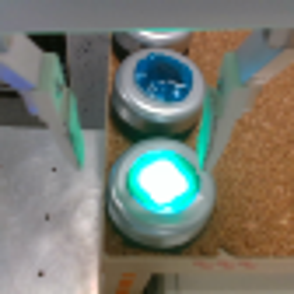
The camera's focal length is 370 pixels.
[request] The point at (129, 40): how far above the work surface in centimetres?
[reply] 2.6 cm.
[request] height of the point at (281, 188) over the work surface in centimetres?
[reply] 0.0 cm.
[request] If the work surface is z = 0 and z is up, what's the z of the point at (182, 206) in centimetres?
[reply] 3.7 cm.
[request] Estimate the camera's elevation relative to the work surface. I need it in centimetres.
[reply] 23.8 cm.
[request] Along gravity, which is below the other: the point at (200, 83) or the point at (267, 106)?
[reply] The point at (267, 106).
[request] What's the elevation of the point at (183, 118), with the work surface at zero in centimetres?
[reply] 3.1 cm.
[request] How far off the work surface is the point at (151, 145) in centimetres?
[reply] 3.6 cm.
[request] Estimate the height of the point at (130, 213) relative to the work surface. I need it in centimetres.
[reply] 3.3 cm.
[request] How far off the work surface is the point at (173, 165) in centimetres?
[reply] 3.8 cm.
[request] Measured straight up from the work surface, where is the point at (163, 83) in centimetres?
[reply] 3.9 cm.
